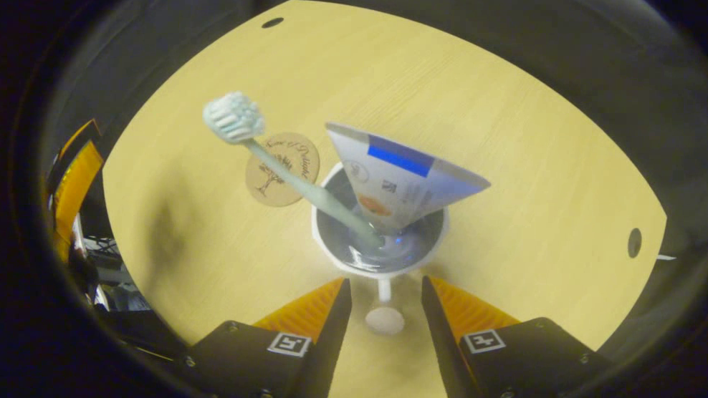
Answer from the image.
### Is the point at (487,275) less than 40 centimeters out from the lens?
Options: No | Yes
Yes

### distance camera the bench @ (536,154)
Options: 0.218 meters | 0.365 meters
0.218 meters

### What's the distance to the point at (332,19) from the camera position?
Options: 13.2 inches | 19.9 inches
13.2 inches

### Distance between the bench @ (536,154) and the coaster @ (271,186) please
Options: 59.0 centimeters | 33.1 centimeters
33.1 centimeters

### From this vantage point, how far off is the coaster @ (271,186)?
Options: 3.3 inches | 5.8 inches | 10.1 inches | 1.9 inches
10.1 inches

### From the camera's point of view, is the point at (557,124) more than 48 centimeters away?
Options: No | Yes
No

